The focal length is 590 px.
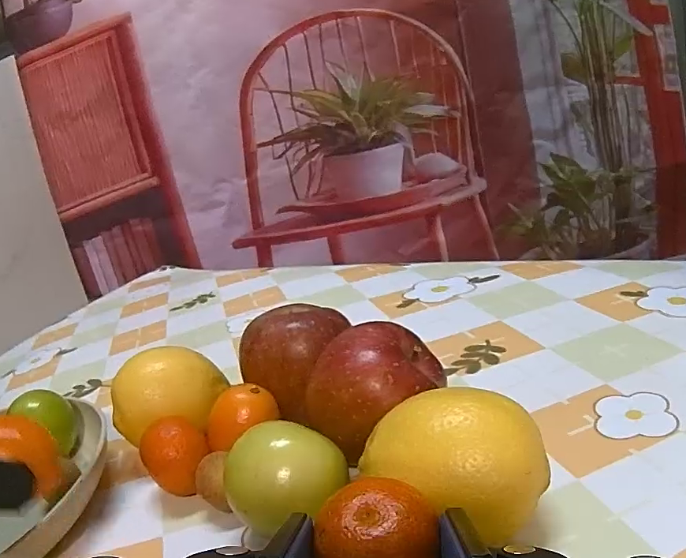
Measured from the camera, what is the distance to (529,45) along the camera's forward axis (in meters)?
1.009

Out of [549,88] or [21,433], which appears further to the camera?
[549,88]

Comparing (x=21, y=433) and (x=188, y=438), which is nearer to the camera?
(x=21, y=433)

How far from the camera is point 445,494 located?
16.7 centimetres

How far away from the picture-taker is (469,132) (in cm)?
103.3

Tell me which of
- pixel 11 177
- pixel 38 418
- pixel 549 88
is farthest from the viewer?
pixel 11 177

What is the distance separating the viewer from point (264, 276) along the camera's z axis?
60.0 centimetres

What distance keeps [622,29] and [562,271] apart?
874mm

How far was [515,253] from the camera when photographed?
1108mm

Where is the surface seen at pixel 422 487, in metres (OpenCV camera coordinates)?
(0.024, 0.063, 0.171)

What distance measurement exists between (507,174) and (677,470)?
933mm

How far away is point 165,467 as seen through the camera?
0.249 meters

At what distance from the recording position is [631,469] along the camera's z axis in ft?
0.662

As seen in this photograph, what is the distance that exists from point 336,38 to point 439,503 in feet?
2.993

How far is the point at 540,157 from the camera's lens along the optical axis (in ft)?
3.511

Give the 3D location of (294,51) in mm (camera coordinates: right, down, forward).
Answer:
(-84, -384, 936)

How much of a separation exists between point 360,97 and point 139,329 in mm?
609

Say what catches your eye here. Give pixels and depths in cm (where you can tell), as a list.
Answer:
- green fruit (49,417)
- lemon (459,458): 16.9 cm
- mandarin (376,539): 12.5 cm
